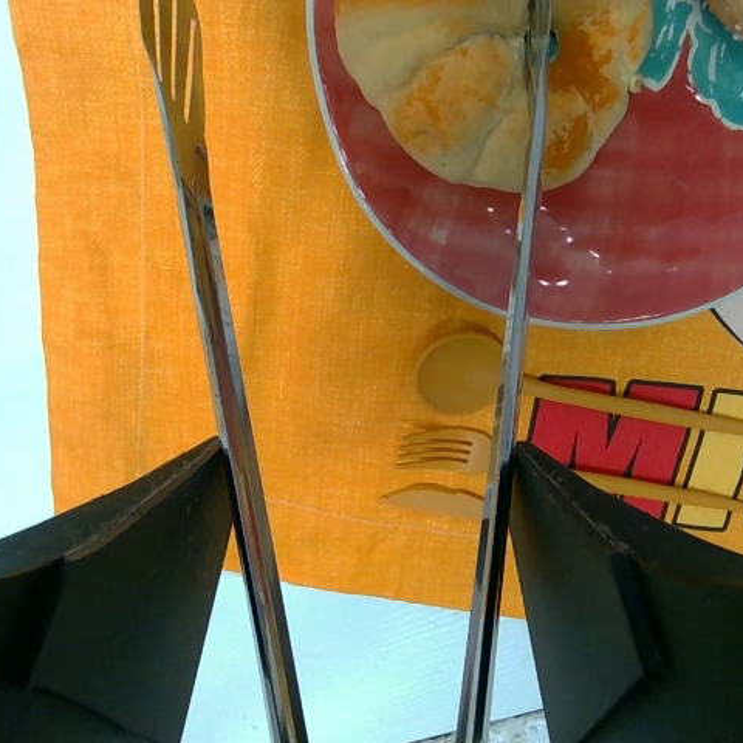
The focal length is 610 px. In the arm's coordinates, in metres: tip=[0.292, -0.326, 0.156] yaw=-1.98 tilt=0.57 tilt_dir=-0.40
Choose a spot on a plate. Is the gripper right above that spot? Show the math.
Plate: pixel (680, 215)
Where the gripper would land: (386, 330)
Offset right in the picture ≈ 0.117 m
Offset up in the picture ≈ 0.052 m
Picture right, in the arm's axes = (cos(yaw), sin(yaw)) = (cos(-1.98), sin(-1.98)) = (-0.398, -0.917)
Picture up, in the arm's axes = (-sin(yaw), cos(yaw)) = (0.917, -0.398)
Move = offset right × picture right + offset up × picture up = 0.117 × (-0.398, -0.917) + 0.052 × (0.917, -0.398) = (0.001, -0.128) m
New position = tip + move = (0.292, -0.326) + (0.001, -0.128) = (0.293, -0.454) m
Length of the move = √(0.001² + (-0.128)²) = 0.128 m
Lined up (within 0.02 m)? 0.128 ≥ 0.02, so no
